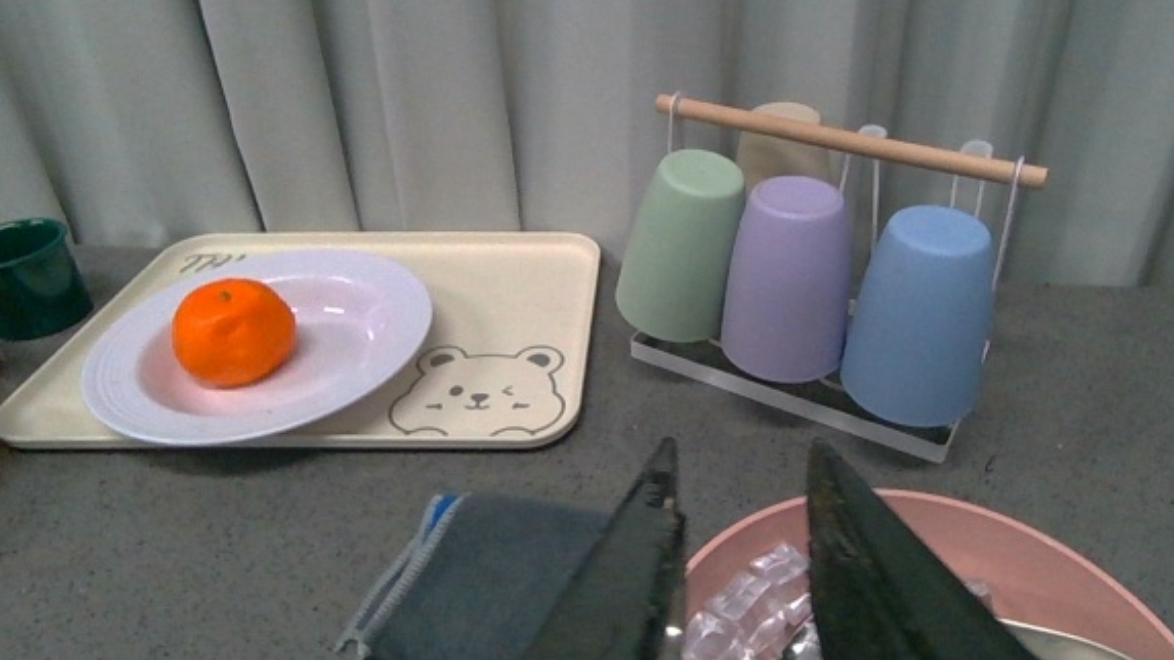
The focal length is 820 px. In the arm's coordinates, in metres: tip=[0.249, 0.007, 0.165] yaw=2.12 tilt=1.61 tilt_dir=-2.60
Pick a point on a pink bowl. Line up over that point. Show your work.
Pink bowl: pixel (1148, 646)
Spot straight below the gripper: below the picture
Error right in the picture ≈ 0.160 m
Error up in the picture ≈ 0.114 m
Picture right, in the arm's axes = (cos(yaw), sin(yaw)) = (cos(2.12), sin(2.12)) = (-0.522, 0.853)
Picture up, in the arm's axes = (-sin(yaw), cos(yaw)) = (-0.853, -0.522)
Move = error right * picture right + error up * picture up = 0.160 * (-0.522, 0.853) + 0.114 * (-0.853, -0.522) = (-0.181, 0.077) m
Goal = tip + move = (0.249, 0.007) + (-0.181, 0.077) = (0.068, 0.084) m
Distance to move = sqrt((-0.181)^2 + 0.077^2) = 0.197 m
Lined up before the move (within 0.02 m)? 0.197 >= 0.02, so no
